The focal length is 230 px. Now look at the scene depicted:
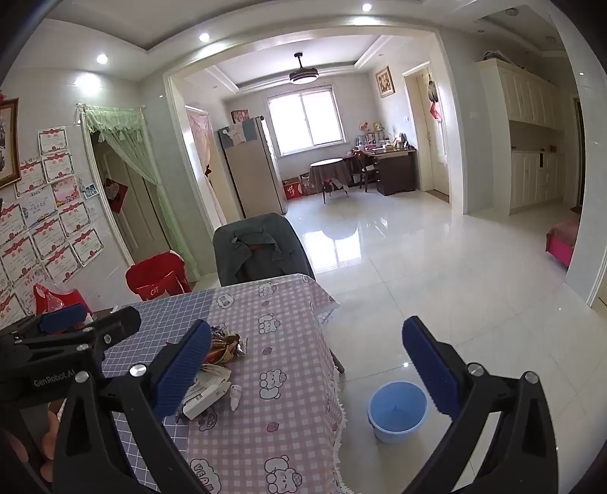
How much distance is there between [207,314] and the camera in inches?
28.99

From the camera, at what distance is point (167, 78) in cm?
159.4

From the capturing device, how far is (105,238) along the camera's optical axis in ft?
4.057

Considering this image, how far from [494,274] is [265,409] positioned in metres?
1.931

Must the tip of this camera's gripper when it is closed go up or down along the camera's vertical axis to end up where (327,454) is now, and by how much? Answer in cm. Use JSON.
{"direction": "down", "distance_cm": 31.2}

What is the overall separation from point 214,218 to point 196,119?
1370 mm

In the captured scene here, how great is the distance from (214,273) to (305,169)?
3202mm

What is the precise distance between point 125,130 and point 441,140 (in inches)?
160.10

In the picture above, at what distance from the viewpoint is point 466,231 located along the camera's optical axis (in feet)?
6.911

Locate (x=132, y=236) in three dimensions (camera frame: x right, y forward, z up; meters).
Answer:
(-1.949, 2.104, 0.211)

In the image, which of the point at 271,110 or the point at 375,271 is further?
the point at 271,110

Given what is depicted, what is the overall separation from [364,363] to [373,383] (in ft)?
0.496

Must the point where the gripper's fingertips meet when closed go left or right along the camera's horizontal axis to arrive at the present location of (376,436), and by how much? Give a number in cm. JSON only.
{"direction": "right", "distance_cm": 31.7}

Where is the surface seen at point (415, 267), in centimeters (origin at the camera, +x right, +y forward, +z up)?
(94.2, 184.9, -10.7)

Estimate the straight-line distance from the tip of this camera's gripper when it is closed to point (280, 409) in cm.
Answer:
38.3

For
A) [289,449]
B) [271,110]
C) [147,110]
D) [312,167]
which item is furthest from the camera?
[271,110]

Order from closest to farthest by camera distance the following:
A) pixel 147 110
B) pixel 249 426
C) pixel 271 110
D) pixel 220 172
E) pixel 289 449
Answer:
pixel 289 449
pixel 249 426
pixel 147 110
pixel 220 172
pixel 271 110

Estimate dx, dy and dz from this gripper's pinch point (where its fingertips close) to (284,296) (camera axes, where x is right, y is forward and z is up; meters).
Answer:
(-0.068, 0.608, -0.095)

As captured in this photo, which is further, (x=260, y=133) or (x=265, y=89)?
(x=265, y=89)

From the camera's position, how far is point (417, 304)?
1.472 meters

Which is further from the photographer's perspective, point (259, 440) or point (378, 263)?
point (378, 263)

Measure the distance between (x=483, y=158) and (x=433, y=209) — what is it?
103.8cm

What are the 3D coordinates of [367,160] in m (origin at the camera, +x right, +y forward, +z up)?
(1.151, 4.011, 1.758)

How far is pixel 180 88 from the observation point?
74.16 inches

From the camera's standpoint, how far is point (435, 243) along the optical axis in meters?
2.092

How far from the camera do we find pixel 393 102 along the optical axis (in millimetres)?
3473

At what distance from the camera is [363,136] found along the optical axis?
4.551 metres
